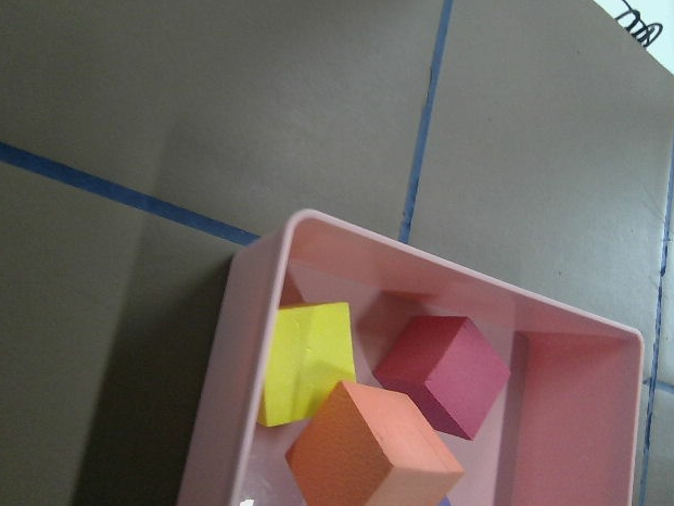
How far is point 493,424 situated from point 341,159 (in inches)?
10.59

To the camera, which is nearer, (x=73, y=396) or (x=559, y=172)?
(x=73, y=396)

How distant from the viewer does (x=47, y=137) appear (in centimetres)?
28.6

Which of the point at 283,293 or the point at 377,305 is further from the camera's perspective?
the point at 377,305

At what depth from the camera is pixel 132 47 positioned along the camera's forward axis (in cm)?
31.5

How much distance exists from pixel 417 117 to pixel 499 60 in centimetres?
13.0

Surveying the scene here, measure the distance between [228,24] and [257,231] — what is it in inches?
5.70

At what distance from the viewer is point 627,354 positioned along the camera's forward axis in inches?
16.06

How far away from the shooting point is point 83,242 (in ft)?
0.955

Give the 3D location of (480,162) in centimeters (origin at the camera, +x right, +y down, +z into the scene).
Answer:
(13.3, -8.4, 47.1)

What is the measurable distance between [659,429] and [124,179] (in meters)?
0.645

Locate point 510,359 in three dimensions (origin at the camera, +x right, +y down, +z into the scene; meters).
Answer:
(0.160, 0.099, 0.467)

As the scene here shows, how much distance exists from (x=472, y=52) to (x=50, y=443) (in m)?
0.454

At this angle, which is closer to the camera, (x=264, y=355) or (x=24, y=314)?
(x=264, y=355)

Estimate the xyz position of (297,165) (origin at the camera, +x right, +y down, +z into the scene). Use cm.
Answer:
(-2.9, -6.4, 37.0)

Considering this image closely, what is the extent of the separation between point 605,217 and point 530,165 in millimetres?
135

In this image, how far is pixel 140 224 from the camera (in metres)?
0.309

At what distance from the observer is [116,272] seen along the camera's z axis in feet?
0.982

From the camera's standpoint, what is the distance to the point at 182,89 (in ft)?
1.081

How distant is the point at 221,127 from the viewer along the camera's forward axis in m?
0.341

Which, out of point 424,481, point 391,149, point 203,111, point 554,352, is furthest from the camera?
point 554,352

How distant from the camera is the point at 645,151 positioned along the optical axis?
627 mm

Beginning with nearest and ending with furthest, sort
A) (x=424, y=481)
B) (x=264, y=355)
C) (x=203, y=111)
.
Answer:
(x=264, y=355), (x=424, y=481), (x=203, y=111)
